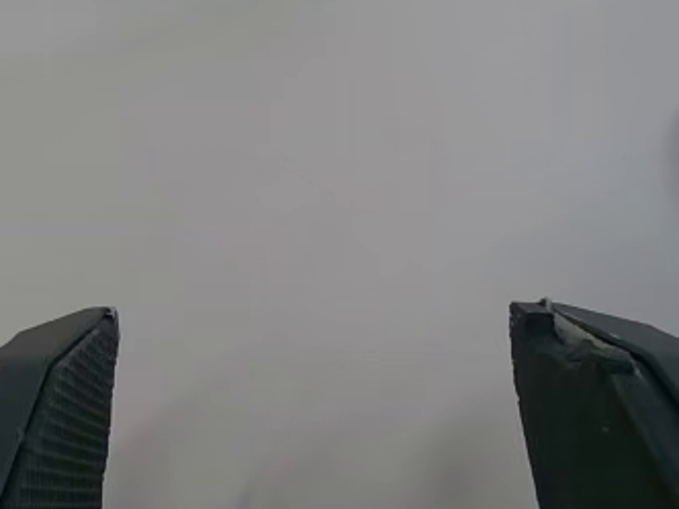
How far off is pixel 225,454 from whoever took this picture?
137 mm

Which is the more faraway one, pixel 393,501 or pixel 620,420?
pixel 393,501

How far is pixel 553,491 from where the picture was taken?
92 mm

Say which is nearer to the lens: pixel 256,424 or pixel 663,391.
pixel 663,391

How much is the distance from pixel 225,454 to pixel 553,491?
62 mm

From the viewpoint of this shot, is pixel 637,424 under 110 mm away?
yep

